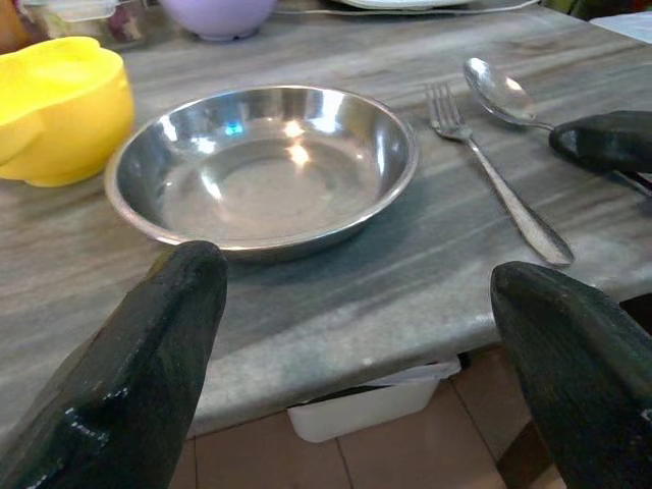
What distance is the spot at pixel 32,246 from the camera at?
Answer: about 0.216 metres
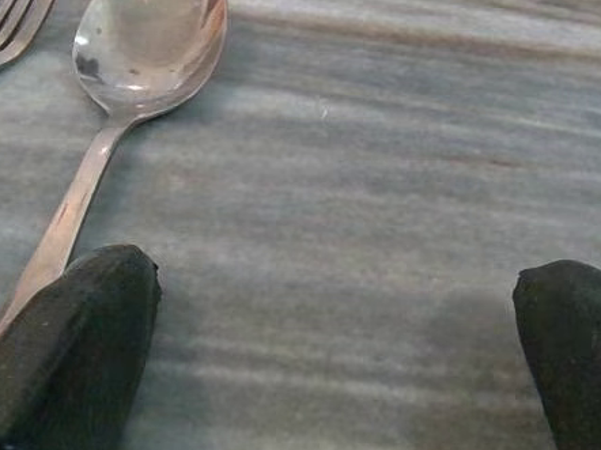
What distance is the spot at pixel 545,65 from the camera at?
Answer: about 0.178 metres
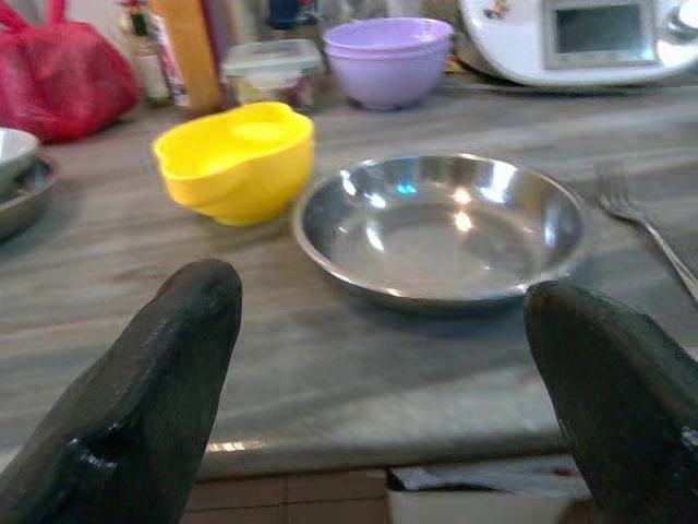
What distance is the spot at pixel 25,168 from the camera at?
Answer: about 0.327 metres
